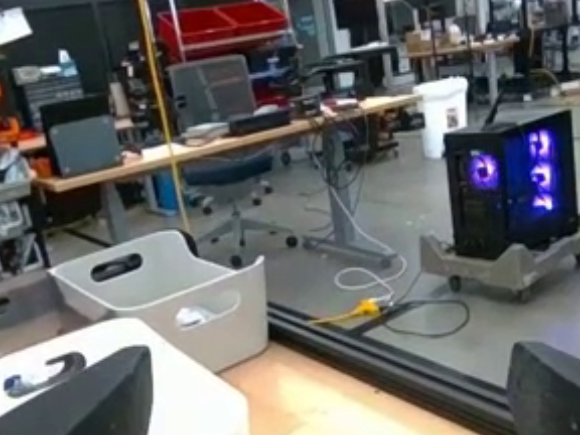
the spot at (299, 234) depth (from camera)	333.7 cm
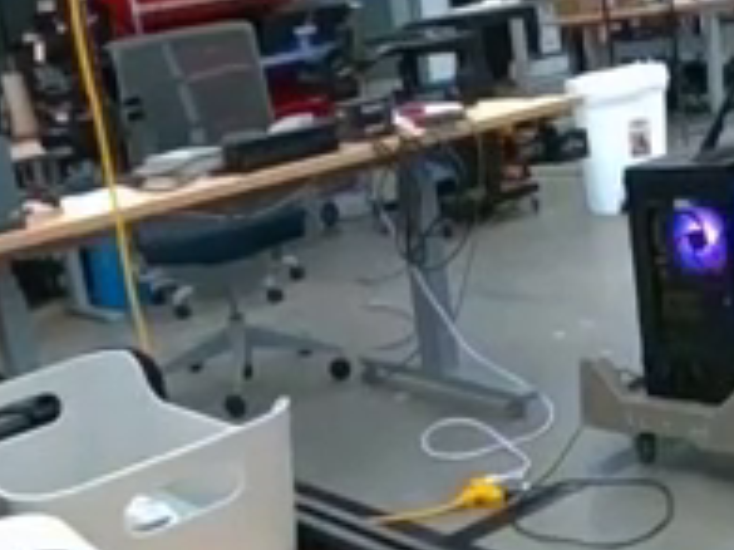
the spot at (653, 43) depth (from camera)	457.4 cm
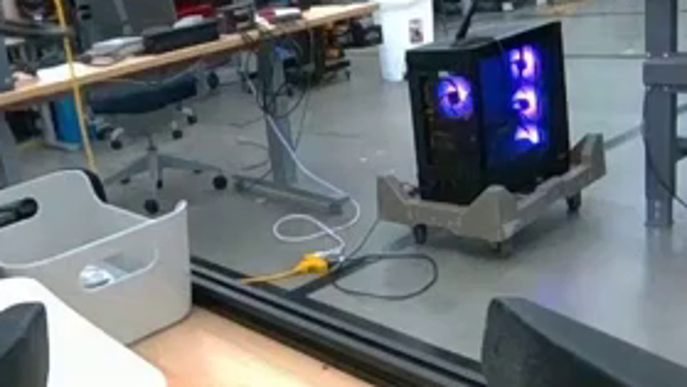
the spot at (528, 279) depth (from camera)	224.5 cm
